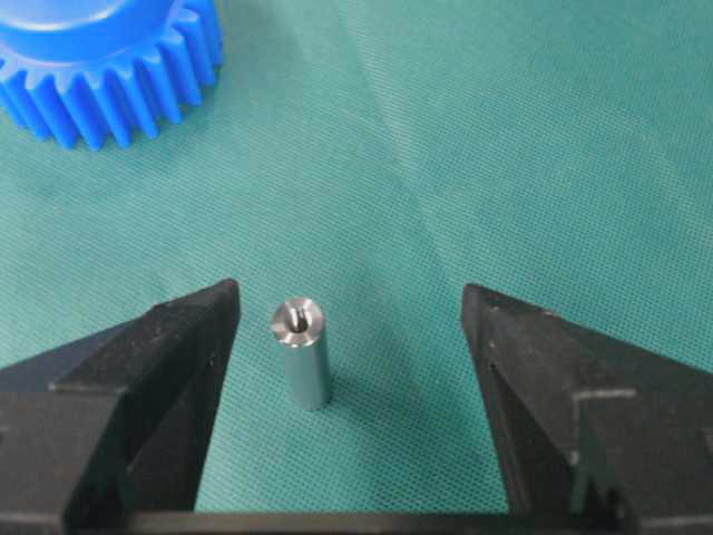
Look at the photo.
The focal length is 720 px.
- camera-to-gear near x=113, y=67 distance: 21.2 centimetres.
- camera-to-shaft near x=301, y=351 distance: 15.4 centimetres.
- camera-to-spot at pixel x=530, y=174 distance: 22.8 centimetres.
